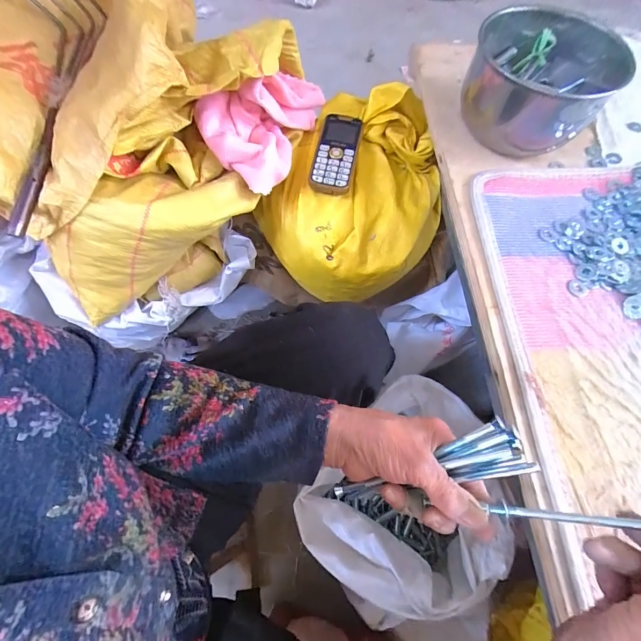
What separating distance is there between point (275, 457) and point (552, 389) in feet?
0.85

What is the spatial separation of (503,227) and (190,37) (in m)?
0.61

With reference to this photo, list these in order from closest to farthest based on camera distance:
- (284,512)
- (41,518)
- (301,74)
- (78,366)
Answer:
1. (41,518)
2. (78,366)
3. (301,74)
4. (284,512)

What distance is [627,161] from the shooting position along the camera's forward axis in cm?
44.5

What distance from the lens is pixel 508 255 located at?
1.205 ft

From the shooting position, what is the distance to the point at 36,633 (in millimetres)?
165

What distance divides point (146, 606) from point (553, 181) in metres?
0.58

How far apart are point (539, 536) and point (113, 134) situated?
1.799ft

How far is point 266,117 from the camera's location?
18.11 inches

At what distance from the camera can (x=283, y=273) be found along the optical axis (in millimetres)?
571

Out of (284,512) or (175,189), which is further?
(284,512)

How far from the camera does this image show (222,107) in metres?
0.43

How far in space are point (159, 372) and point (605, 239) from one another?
49.6 cm

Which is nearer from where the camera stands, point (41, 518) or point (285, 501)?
point (41, 518)

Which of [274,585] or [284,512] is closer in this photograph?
[274,585]

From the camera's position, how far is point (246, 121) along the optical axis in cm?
45.7

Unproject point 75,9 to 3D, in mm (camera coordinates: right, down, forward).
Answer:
(-294, -374, 403)

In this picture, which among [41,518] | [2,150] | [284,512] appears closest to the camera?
[41,518]

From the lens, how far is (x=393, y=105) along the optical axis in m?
0.51

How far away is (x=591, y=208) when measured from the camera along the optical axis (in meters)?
0.40

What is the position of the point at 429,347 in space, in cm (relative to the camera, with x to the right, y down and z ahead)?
(19.4, 4.8, 59.7)

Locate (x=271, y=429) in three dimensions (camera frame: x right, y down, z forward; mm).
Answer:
(-41, 92, 283)

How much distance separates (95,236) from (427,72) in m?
0.53
